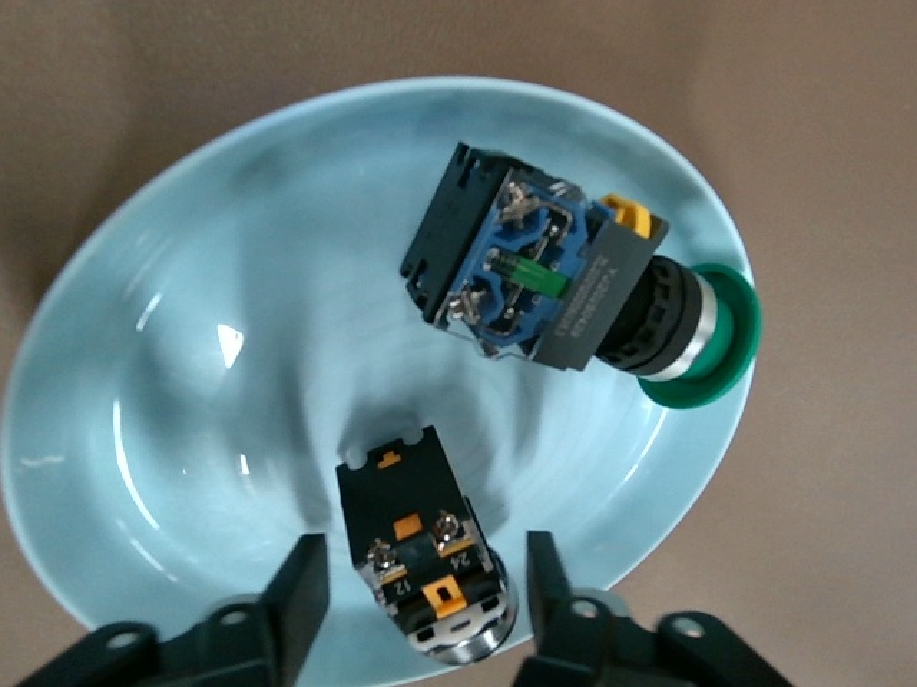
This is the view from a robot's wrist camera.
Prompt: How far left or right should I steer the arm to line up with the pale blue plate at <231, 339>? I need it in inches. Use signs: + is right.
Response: -1.7

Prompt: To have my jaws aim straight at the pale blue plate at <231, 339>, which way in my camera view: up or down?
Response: up

